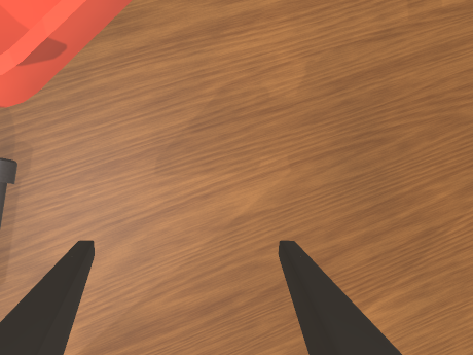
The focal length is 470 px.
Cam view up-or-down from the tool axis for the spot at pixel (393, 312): down
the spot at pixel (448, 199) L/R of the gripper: right
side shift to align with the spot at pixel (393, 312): right by 4.2 in
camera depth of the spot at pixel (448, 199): 9.8 in
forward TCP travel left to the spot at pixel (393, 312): 2.4 in
